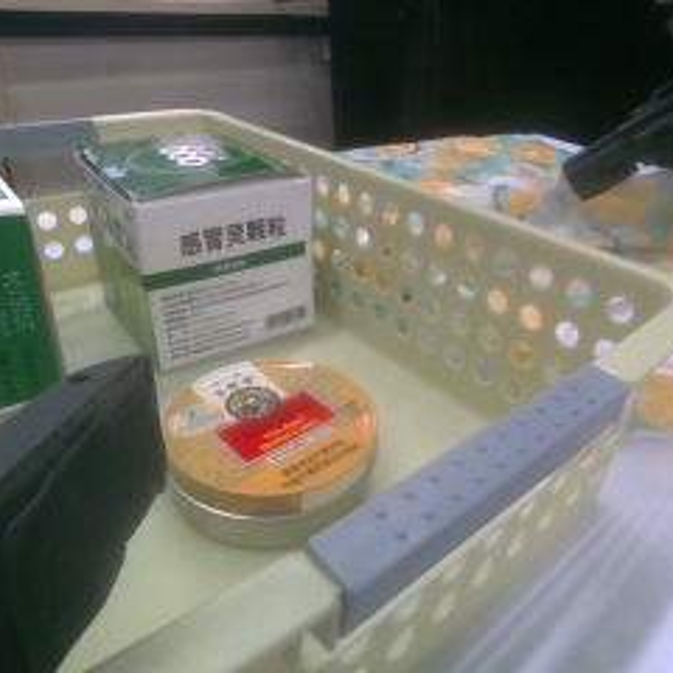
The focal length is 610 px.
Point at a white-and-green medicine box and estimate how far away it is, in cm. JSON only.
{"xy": [200, 203], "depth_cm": 23.5}
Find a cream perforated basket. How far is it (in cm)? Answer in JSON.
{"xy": [483, 318], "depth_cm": 23.3}
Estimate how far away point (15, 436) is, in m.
0.067
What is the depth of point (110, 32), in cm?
103.7
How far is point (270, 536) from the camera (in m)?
0.184
